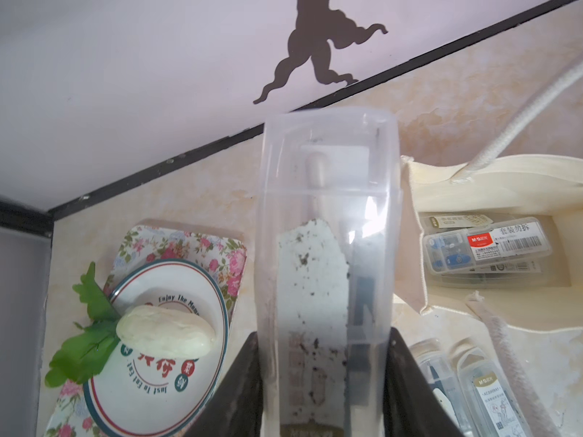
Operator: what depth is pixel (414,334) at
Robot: I'd say 11.4 in.
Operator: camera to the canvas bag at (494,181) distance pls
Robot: About 8.5 in.
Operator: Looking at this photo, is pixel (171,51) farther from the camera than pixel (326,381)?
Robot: yes
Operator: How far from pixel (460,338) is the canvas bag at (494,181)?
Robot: I get 7.0 in.
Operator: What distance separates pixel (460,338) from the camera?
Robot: About 10.8 in.
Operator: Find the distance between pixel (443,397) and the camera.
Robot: It's roughly 9.9 in from the lens.
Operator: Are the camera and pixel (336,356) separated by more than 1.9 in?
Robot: yes
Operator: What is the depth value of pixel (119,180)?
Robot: The depth is 19.3 in.
